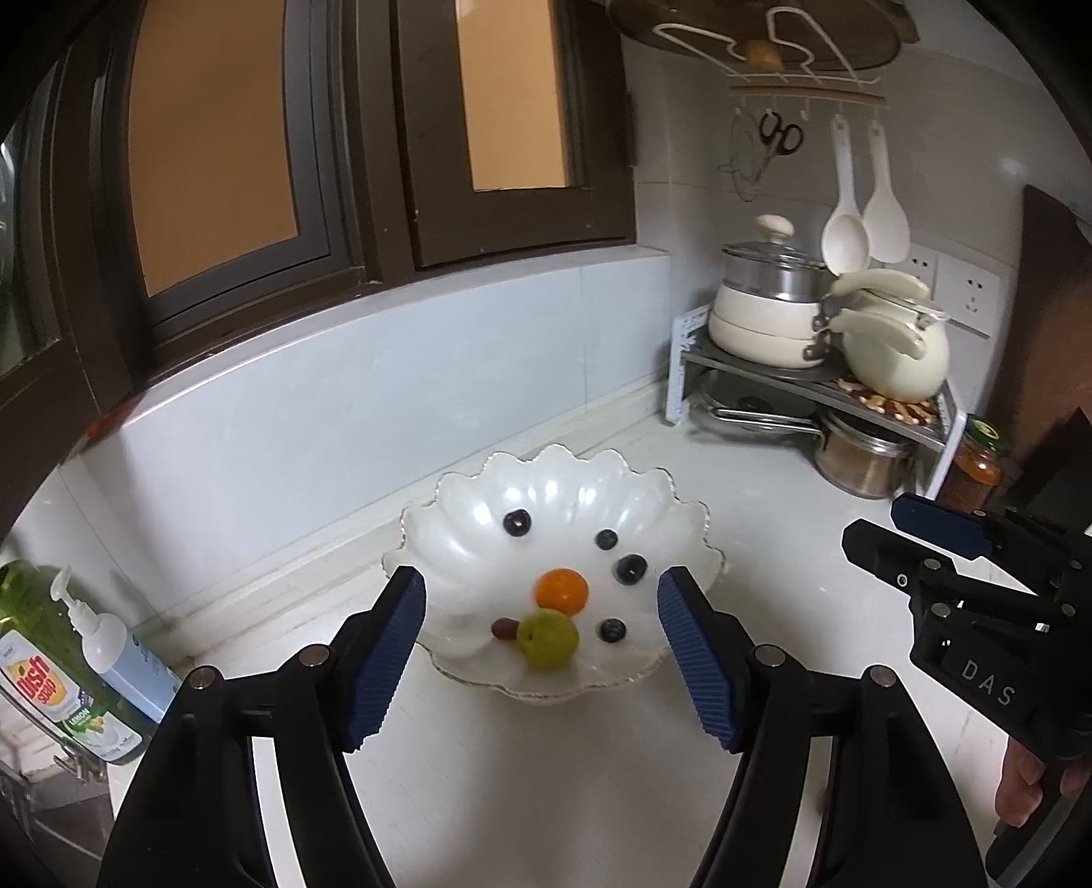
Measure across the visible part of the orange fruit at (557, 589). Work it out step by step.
Physical size: about 4.6 cm
Endpoints: (536, 582), (588, 599)
Apparent size = sqrt((588 - 536)^2 + (599 - 582)^2) = 55 px
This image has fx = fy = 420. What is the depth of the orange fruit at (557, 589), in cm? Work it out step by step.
Distance = focal length * physical size / apparent size = 420 * 4.6 / 55 = 35.1 cm
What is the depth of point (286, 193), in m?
0.33
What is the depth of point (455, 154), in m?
0.36
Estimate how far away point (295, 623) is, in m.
0.35
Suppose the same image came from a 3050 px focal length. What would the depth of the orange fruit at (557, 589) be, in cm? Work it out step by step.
Distance = focal length * physical size / apparent size = 3050 * 4.6 / 55 = 255.1 cm
